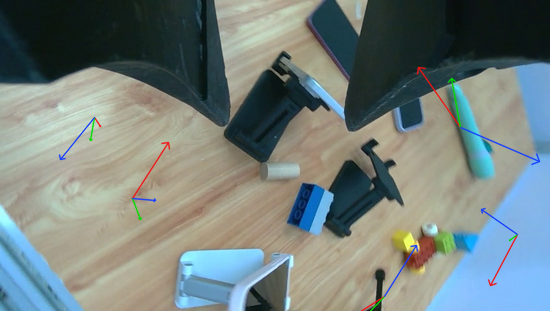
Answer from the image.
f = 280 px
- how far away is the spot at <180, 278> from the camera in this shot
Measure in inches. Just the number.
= 12.3
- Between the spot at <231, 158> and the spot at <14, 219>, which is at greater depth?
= spot at <231, 158>
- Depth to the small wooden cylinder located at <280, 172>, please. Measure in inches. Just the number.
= 14.6
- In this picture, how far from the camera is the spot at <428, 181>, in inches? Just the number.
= 22.8
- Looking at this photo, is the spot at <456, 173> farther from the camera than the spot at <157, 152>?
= yes
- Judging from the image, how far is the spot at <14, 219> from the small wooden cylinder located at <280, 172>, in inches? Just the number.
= 10.8
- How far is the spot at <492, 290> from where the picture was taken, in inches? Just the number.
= 21.8
